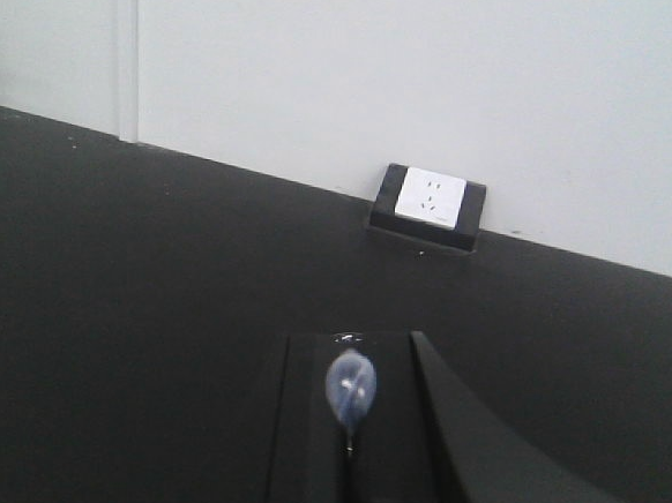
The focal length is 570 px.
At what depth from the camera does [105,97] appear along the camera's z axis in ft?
3.02

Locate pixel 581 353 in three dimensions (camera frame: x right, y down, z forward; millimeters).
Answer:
(255, 106, 595)

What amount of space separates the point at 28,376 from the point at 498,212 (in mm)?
620

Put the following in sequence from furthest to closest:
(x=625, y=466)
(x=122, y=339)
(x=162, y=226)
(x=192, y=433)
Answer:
(x=162, y=226), (x=122, y=339), (x=625, y=466), (x=192, y=433)

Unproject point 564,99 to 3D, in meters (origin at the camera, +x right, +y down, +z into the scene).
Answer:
(0.299, -0.199, 0.735)

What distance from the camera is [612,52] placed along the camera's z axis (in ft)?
2.29

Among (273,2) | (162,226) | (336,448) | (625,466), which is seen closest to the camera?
(336,448)

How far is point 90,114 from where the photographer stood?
0.94 m

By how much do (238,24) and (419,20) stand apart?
0.860ft

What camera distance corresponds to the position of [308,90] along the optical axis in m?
0.83

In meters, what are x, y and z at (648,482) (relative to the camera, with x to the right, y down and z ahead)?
(0.244, 0.181, 0.451)

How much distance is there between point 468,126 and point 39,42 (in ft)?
2.26

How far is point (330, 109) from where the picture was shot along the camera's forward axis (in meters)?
0.83

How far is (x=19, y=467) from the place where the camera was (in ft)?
1.28

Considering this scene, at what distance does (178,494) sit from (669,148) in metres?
0.69

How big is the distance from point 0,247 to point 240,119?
1.273 ft

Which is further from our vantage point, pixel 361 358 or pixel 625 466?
pixel 625 466

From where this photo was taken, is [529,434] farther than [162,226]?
No

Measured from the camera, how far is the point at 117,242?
0.66m

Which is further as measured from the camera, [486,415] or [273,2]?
[273,2]

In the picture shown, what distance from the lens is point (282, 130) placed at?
0.86 m

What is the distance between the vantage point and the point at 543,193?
795mm

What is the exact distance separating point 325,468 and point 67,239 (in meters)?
0.64
